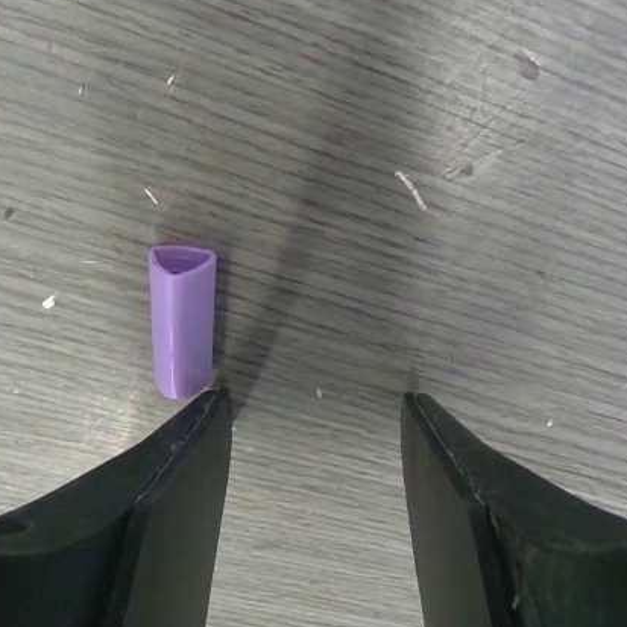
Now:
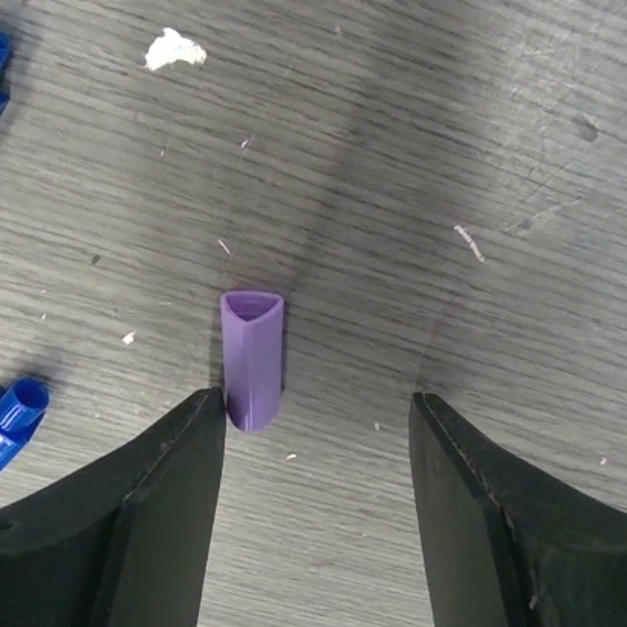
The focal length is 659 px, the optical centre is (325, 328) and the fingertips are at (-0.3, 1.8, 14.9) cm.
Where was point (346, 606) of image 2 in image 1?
[292, 591]
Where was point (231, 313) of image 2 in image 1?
[159, 268]
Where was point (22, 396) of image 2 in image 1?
out of view
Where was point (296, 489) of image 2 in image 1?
[236, 465]
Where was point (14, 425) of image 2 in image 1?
out of view
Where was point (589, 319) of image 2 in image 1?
[533, 271]
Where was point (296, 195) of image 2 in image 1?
[228, 138]
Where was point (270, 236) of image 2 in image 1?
[201, 184]
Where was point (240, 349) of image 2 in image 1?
[169, 308]
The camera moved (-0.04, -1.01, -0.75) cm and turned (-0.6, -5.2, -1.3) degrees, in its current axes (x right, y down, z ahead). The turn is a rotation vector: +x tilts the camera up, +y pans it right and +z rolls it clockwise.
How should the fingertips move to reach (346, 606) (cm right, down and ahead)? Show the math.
In image 1: (292, 591)
Lens distortion: small
Corrected for the turn = (292, 591) rotated by (0.6, 5.2, 1.3) degrees = (346, 583)
Shift in y = 583 - 606 = -23 px
Pixels from centre = 583 - 328 = 255 px
Depth = (focal length · move down - pixels from centre · move ahead) / shift = (659 · (-1.01) - 255 · (-0.75)) / (-23) = (-665.59 - (-191.25)) / (-23) = -474.34 / (-23) = 20.6 cm
Right of the camera = (x - centre x) · depth / focal length = (346 - 325) · 20.6 / 659 = 0.7 cm
Down from the camera = (y - centre y) · depth / focal length = (606 - 328) · 20.6 / 659 = 8.7 cm
From the fingertips = (right, down, depth) - fingertips = (0.7, 8.7, 20.6) - (-0.3, 1.8, 14.9) = (1.0, 6.9, 5.7) cm
Between the fingers? no
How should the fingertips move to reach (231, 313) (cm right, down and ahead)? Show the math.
In image 1: (159, 268)
Lens distortion: small
Corrected for the turn = (159, 268) rotated by (0.6, 5.2, 1.3) degrees = (223, 259)
Shift in y = 259 - 313 = -54 px
Pixels from centre = 259 - 328 = -69 px
Depth = (focal length · move down - pixels from centre · move ahead) / shift = (659 · (-1.01) - (-69) · (-0.75)) / (-54) = (-665.59 - 51.75) / (-54) = -717.34 / (-54) = 13.3 cm
Right of the camera = (x - centre x) · depth / focal length = (231 - 325) · 13.3 / 659 = -1.9 cm
Down from the camera = (y - centre y) · depth / focal length = (313 - 328) · 13.3 / 659 = -0.3 cm
From the fingertips = (right, down, depth) - fingertips = (-1.9, -0.3, 13.3) - (-0.3, 1.8, 14.9) = (-1.6, -2.1, -1.6) cm
Between the fingers? no
